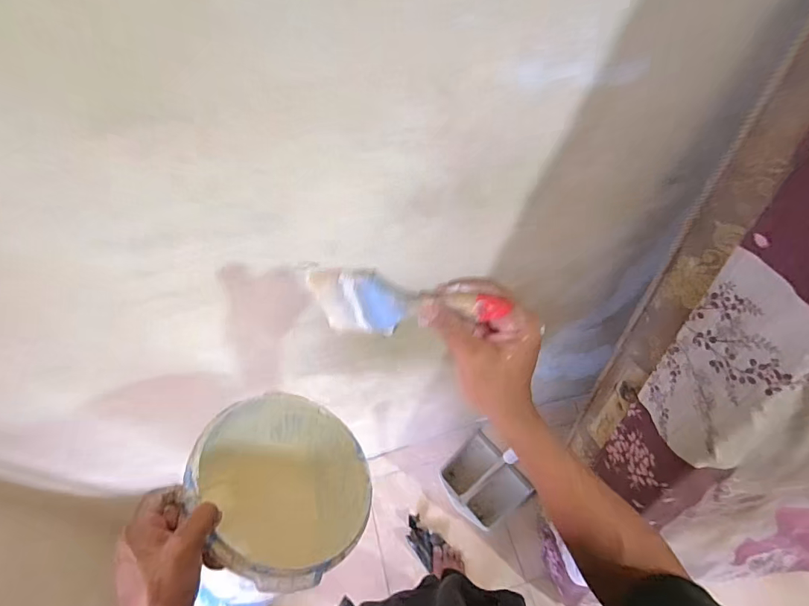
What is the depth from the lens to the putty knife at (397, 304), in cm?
37.4
